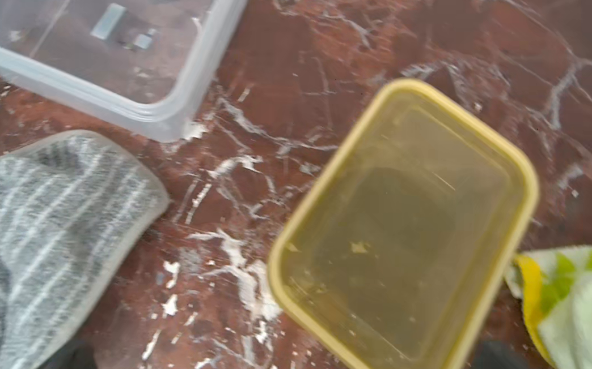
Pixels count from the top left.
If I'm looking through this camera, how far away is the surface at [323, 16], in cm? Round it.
approx. 35 cm
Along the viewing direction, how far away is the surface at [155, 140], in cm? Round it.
approx. 30 cm
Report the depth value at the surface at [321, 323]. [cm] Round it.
approx. 23 cm
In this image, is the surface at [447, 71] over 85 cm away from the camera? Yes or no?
no
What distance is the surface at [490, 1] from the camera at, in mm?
approx. 379 mm
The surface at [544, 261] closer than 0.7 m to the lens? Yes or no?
yes
